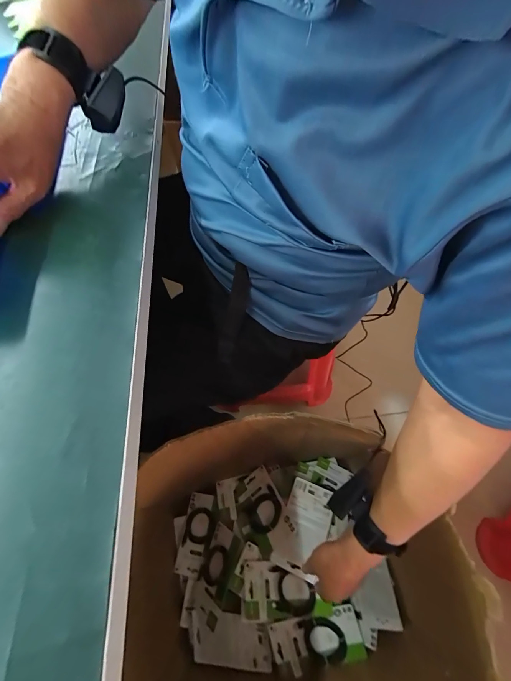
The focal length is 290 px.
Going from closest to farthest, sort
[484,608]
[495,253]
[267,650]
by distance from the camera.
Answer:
[495,253]
[484,608]
[267,650]

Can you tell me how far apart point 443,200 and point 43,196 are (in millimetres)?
377

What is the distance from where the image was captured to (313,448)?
77.0cm

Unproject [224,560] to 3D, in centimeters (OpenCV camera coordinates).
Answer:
(-7.0, 50.0, 66.7)

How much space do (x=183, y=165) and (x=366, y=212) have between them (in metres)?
0.251

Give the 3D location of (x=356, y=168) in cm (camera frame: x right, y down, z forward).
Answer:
(6.1, -10.4, 17.7)

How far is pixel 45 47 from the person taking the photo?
288 millimetres

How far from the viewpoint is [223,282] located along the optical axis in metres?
0.422

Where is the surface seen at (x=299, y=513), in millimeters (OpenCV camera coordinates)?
(102, 401, 679)

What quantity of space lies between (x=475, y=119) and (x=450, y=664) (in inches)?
27.61

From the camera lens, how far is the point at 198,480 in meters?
0.775

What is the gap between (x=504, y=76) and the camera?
120 mm

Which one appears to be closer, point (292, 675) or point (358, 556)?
point (358, 556)

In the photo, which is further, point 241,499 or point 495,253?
point 241,499

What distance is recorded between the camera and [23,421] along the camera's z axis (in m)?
0.659

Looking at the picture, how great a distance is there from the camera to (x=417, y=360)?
291 millimetres

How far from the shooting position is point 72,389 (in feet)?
2.438

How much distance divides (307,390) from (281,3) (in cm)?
80.0

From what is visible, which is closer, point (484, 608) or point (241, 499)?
point (484, 608)

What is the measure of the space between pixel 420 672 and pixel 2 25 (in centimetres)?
146.1

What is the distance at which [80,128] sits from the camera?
390 millimetres

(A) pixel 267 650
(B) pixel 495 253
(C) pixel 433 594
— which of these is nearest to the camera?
(B) pixel 495 253

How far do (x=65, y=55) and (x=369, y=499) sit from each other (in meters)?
0.615
